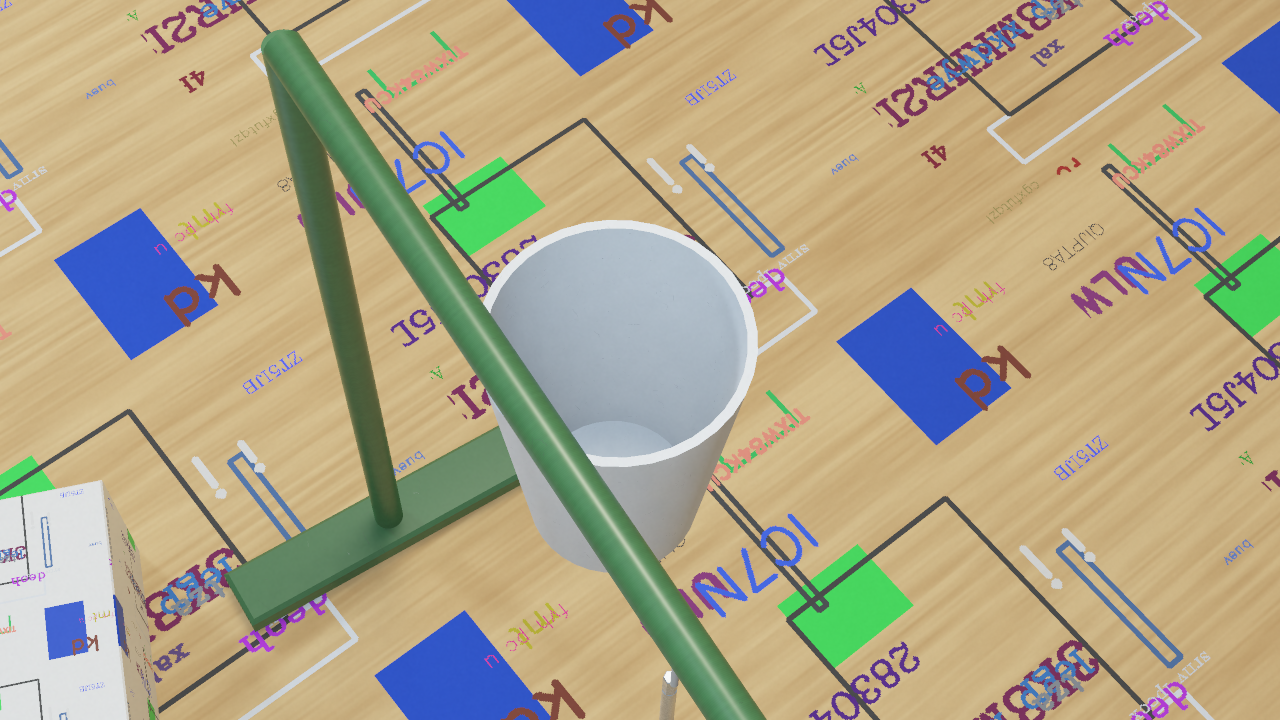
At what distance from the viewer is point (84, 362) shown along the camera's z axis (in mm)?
978

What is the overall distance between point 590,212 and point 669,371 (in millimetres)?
391

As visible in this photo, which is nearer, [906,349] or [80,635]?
[80,635]

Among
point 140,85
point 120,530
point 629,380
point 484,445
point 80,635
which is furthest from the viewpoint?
point 140,85

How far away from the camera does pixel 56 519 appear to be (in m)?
0.849

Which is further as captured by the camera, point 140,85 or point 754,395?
point 140,85

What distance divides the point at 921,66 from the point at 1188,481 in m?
0.276

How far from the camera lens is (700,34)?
3.559 ft

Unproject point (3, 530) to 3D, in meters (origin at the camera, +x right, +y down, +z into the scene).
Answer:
(-0.276, 0.074, 0.846)

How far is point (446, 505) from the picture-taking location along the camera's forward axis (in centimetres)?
93.2

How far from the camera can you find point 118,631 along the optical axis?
0.826 metres

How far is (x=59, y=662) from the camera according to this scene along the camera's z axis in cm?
81.8

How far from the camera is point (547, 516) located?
24.61 inches

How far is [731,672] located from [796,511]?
439 mm

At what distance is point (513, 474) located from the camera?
941mm

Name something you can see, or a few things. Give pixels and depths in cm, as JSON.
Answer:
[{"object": "cup", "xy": [628, 369], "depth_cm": 65.5}]

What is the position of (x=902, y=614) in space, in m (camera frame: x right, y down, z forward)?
(0.124, 0.120, 0.923)

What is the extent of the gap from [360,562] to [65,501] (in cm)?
14.0
